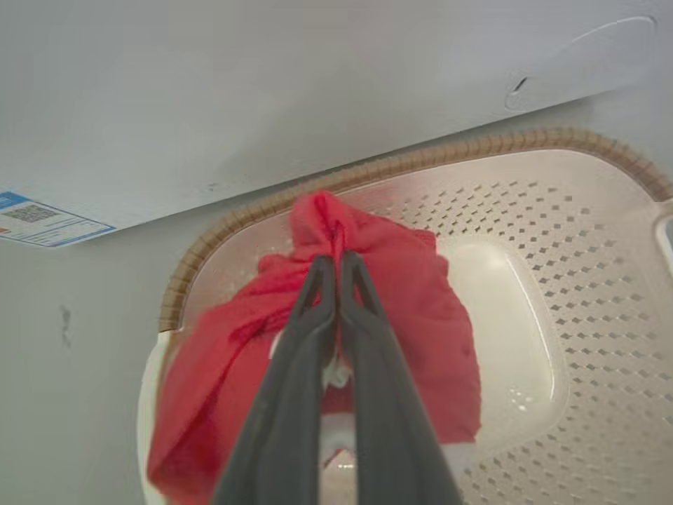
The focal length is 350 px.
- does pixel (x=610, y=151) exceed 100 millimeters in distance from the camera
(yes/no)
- Yes
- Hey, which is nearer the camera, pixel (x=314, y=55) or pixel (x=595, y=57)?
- Pixel (x=314, y=55)
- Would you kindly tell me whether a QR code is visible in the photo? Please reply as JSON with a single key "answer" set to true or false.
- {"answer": true}
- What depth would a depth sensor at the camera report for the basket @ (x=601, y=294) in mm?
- 266 millimeters
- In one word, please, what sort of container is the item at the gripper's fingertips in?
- Basket
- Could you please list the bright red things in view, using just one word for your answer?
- Cloth
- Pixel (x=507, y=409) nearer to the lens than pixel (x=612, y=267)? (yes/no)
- No
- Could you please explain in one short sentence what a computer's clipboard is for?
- A clipboard temporarily holds copied or cut data so it can be pasted elsewhere.
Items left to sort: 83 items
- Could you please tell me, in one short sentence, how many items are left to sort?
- There are 83 items left to sort.
